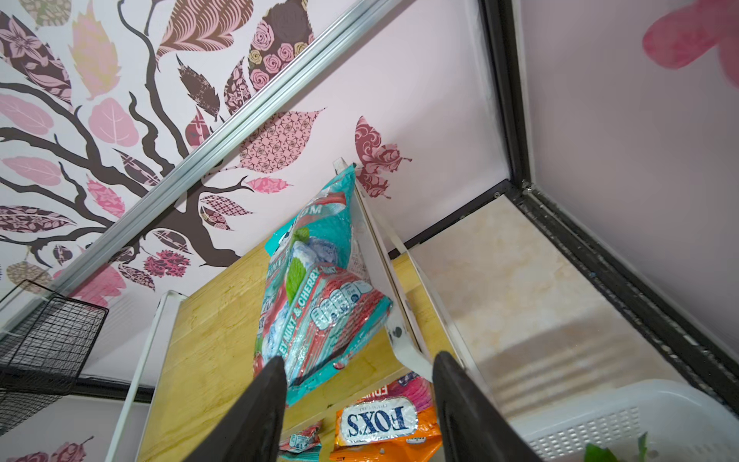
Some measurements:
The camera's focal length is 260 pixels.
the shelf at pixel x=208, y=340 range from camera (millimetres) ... 278
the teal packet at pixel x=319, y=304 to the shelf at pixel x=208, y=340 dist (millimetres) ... 205
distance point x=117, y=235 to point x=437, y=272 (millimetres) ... 585
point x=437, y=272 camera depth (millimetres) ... 544
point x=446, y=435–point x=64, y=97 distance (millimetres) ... 525
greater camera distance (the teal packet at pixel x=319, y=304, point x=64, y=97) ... point x=64, y=97
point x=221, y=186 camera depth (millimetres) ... 471
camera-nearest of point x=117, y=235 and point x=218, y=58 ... point x=218, y=58
